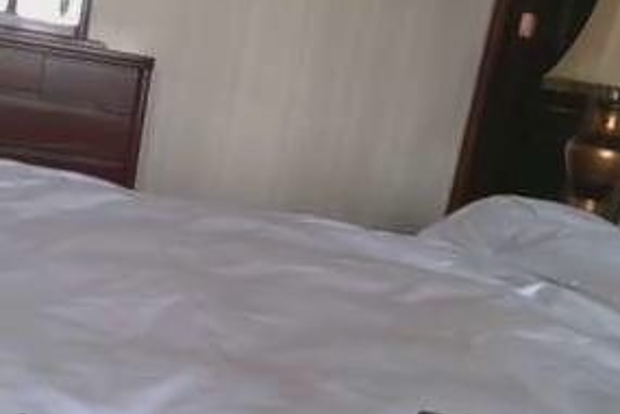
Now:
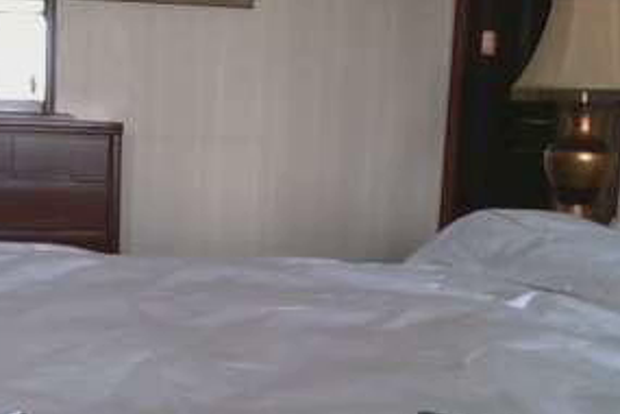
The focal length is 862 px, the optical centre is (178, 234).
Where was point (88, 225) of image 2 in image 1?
[106, 155]
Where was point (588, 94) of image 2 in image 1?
[619, 93]
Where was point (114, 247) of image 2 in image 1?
[131, 180]
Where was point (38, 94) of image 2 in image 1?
[70, 17]
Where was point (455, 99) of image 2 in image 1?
[485, 77]
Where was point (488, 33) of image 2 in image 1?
[528, 16]
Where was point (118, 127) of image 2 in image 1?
[149, 61]
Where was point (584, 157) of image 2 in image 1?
[605, 154]
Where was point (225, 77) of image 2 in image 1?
[259, 25]
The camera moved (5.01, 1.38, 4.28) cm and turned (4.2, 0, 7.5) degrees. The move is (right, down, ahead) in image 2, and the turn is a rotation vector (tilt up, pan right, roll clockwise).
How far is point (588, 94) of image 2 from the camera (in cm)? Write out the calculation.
In image 1: (619, 93)
Lens distortion: small
Corrected for the turn = (619, 93) rotated by (-4.2, 0, -7.5) degrees = (596, 102)
Shift in x = 596 - 588 = 8 px, too small to triangulate
Depth ~ 257.1 cm
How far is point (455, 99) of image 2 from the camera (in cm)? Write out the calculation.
In image 1: (485, 77)
Lens distortion: small
Corrected for the turn = (485, 77) rotated by (-4.2, 0, -7.5) degrees = (463, 103)
Shift in x = 463 - 455 = 8 px, too small to triangulate
Depth ~ 387.6 cm
